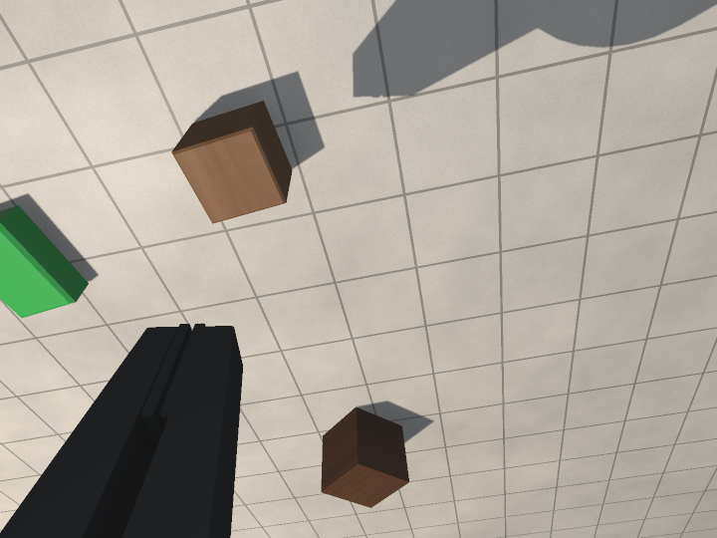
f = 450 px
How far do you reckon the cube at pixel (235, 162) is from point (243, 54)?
3.6 centimetres.

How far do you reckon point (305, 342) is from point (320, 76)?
12.6 centimetres.

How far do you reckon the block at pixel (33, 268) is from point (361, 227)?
12.7 centimetres.

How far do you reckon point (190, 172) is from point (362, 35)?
6.9 centimetres.

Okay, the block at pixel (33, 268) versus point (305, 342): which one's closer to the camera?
The block at pixel (33, 268).

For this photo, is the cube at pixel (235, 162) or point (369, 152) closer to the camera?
The cube at pixel (235, 162).

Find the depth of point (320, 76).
14.9 centimetres.

